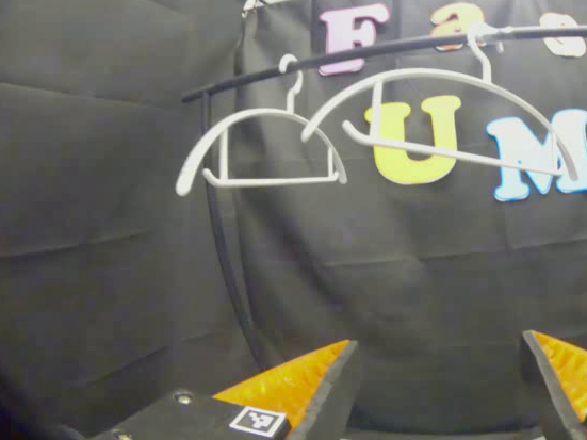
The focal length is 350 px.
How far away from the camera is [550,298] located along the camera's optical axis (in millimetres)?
738

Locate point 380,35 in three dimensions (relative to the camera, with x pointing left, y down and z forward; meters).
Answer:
(-0.258, -0.737, 1.016)

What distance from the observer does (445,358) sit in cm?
88.8

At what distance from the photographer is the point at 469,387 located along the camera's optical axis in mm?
857

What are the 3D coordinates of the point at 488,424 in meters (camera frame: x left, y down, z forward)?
(-0.535, 0.831, 0.831)

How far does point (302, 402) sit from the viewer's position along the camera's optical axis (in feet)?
0.377

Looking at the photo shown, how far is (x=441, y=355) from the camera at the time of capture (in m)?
0.893

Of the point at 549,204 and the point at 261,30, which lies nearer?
the point at 549,204

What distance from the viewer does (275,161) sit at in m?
1.134

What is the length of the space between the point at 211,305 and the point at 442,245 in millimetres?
739

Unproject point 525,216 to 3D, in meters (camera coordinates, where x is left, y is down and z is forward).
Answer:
(-0.613, 0.006, 0.757)

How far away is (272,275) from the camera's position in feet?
3.703

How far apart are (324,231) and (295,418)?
94.1 centimetres

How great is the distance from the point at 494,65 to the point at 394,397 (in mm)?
1273

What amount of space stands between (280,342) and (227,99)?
97.5 cm

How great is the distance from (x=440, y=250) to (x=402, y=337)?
0.330m

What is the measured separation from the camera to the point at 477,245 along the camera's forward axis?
2.718 ft

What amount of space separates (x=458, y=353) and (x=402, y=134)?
77.3 cm

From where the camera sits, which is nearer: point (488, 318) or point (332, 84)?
point (488, 318)

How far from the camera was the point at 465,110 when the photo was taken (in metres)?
0.843

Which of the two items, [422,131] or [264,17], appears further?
[264,17]
